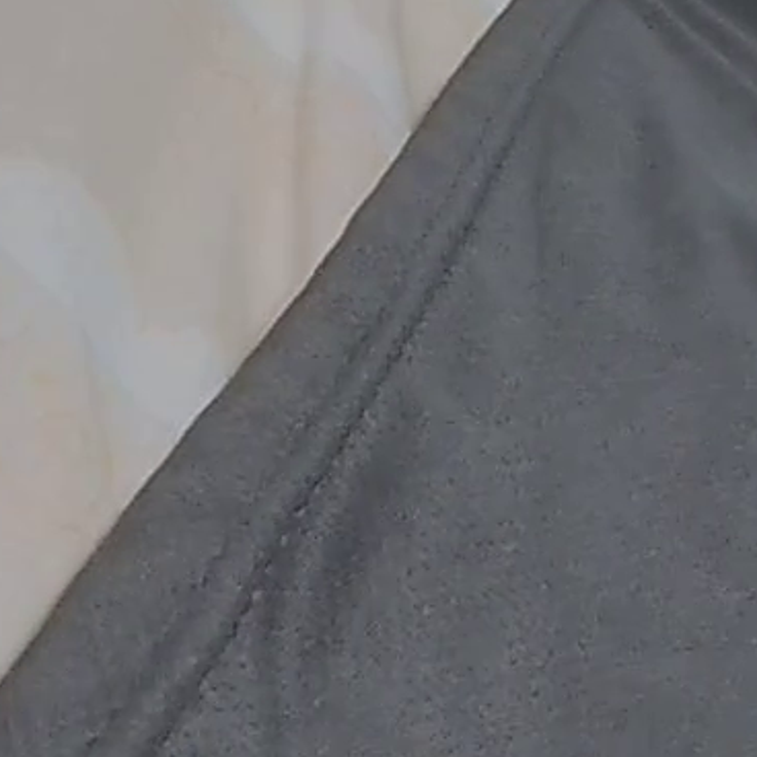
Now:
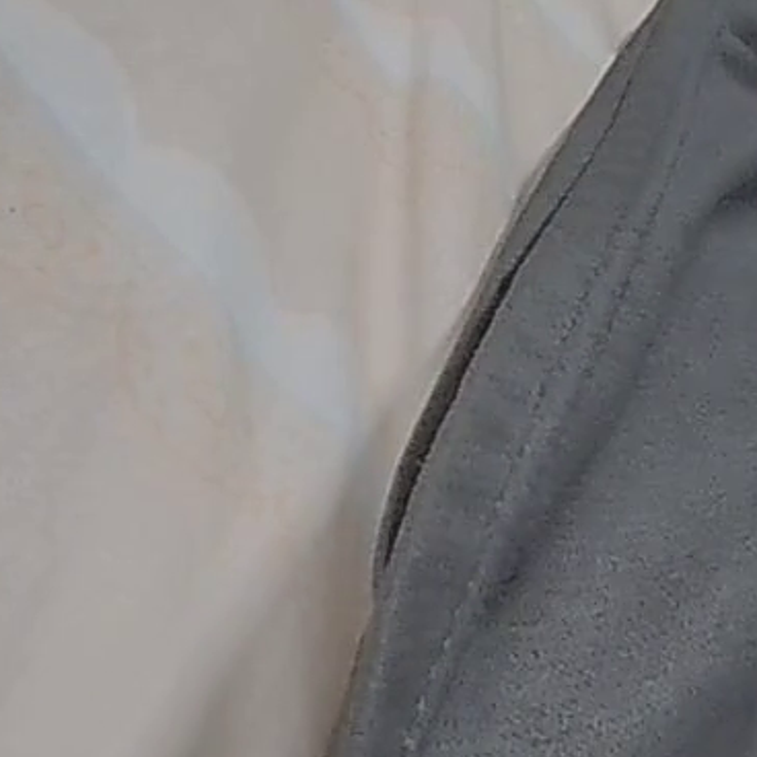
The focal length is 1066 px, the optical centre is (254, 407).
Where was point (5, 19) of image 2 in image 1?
out of view
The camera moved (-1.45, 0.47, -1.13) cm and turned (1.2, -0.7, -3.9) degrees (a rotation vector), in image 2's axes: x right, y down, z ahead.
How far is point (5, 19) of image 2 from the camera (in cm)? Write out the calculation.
Same point in image 1: out of view, so can't triangulate
Depth ≈ 13.5 cm
